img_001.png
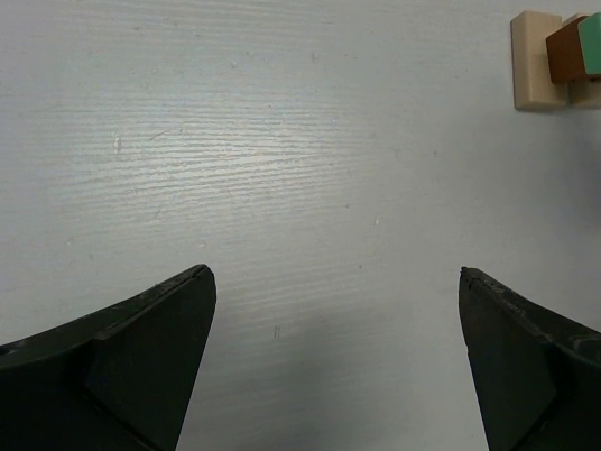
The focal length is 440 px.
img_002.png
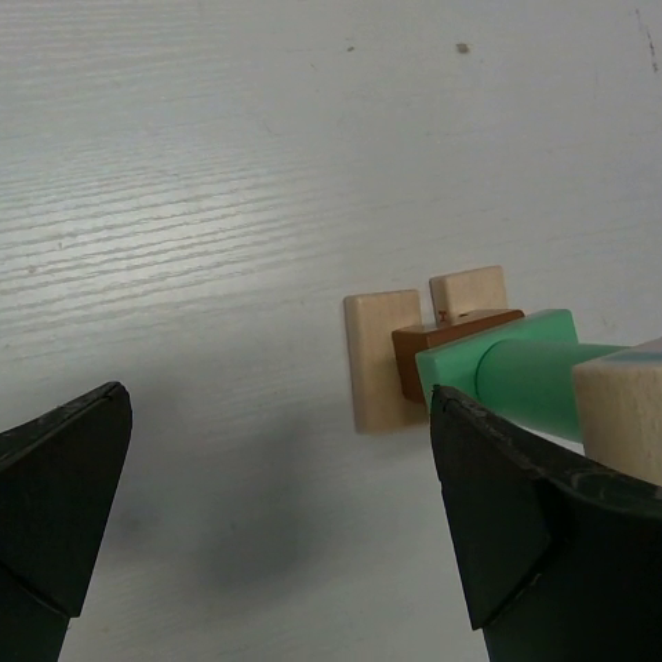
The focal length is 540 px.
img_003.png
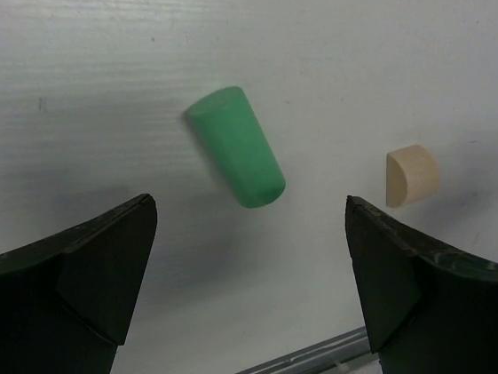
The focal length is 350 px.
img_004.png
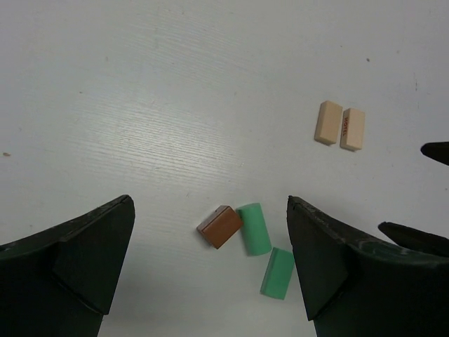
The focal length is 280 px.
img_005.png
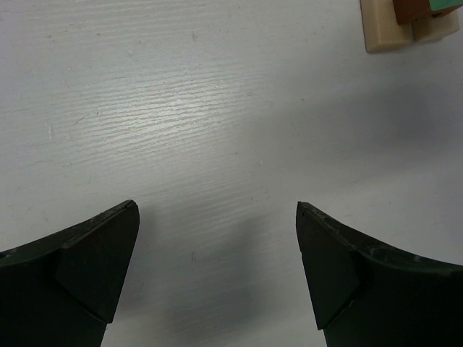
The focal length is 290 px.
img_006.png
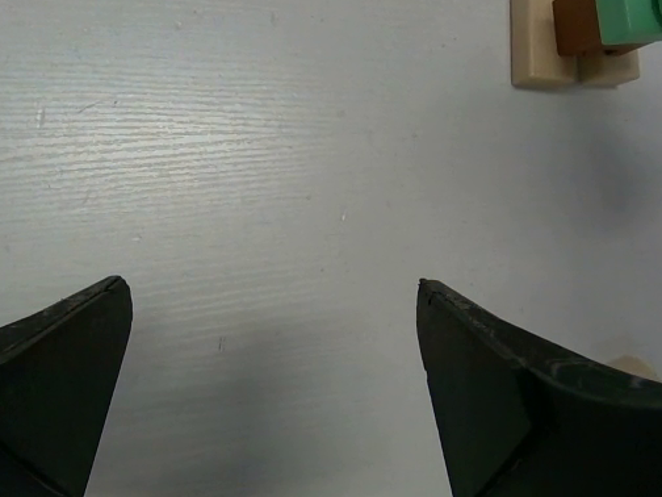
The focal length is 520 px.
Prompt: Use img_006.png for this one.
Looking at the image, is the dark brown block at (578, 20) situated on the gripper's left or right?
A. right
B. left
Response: A.

